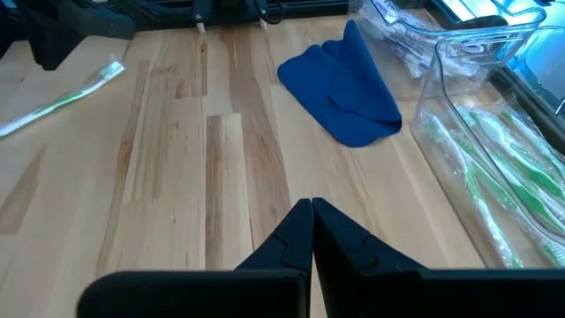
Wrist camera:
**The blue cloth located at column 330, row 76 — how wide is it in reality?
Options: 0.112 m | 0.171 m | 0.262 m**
0.112 m

